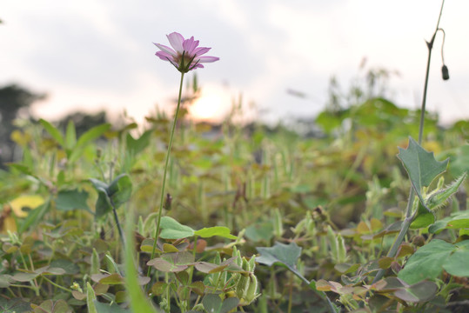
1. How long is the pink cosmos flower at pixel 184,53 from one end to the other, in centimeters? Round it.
I make the pink cosmos flower at pixel 184,53 about 4 cm.
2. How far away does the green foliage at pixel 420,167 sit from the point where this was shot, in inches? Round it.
About 13 in from the camera.
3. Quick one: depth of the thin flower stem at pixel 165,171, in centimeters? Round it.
The thin flower stem at pixel 165,171 sits about 29 cm away.
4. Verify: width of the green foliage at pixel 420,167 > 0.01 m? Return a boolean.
True
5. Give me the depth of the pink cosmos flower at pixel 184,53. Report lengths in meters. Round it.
Close to 0.30 m.
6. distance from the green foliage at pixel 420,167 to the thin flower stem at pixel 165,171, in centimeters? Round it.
The distance is about 15 cm.
